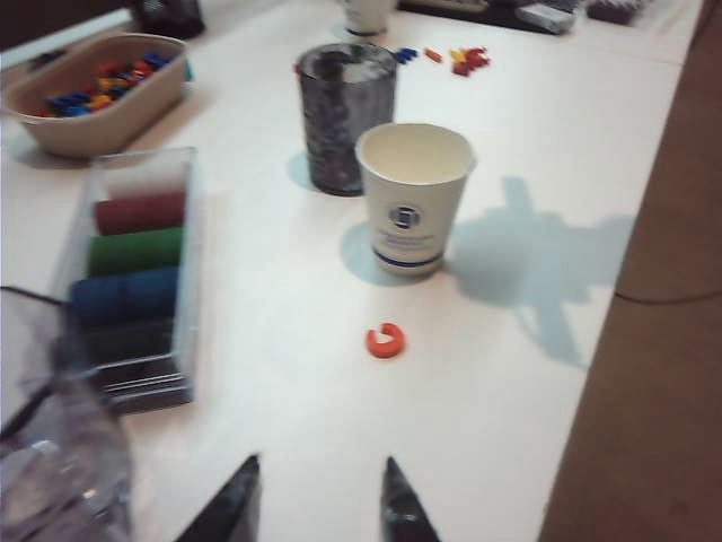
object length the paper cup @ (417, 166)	9.9 centimeters
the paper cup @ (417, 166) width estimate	5.9 centimeters
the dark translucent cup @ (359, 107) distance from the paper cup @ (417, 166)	6.4 centimeters
